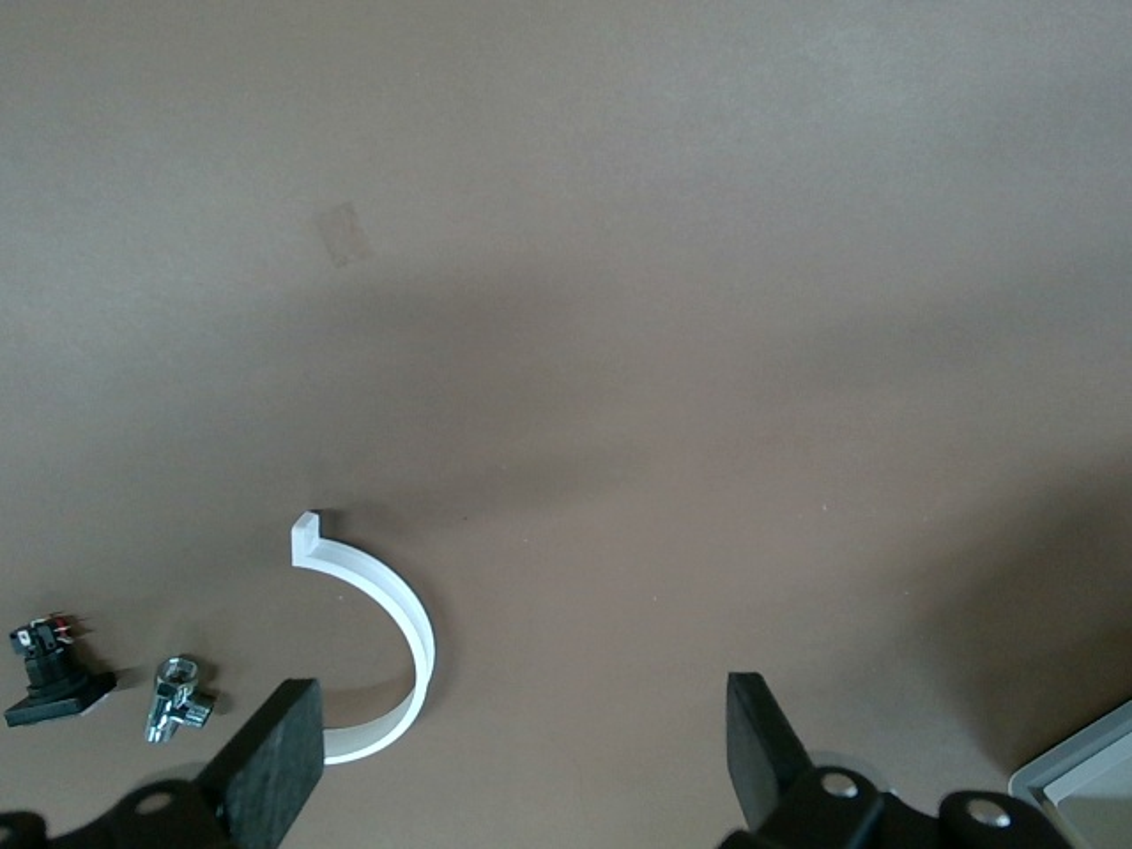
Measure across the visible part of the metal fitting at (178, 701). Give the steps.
Actual size ≈ 3.7 cm
Endpoints: (153, 697), (212, 707)
Apparent size = √((212 - 153)² + (707 - 697)²) = 60 px
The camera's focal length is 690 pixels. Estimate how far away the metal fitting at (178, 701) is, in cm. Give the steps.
Distance from the camera = focal length · actual size / apparent size = 690 · 3.7 / 60 = 42.5 cm
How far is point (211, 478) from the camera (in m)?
0.407
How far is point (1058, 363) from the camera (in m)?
0.377
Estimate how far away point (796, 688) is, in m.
0.453
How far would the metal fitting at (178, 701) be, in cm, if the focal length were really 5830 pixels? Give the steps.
Distance from the camera = focal length · actual size / apparent size = 5830 · 3.7 / 60 = 359.5 cm
